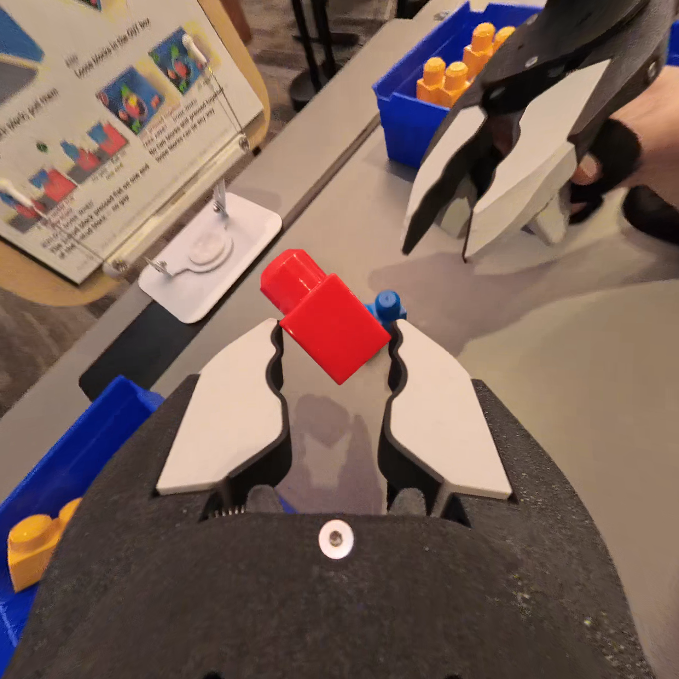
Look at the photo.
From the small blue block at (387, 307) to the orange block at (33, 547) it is 39.8 centimeters.
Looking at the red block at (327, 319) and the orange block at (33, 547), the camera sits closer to the red block.
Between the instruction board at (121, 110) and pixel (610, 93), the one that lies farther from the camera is the instruction board at (121, 110).
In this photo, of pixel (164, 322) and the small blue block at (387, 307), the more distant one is pixel (164, 322).
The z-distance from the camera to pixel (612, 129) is 12.7 centimeters.
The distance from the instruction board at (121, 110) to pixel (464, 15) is 48.6 centimeters.
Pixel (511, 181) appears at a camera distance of 12.5 centimeters.
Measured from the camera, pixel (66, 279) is 27.8 centimeters away.
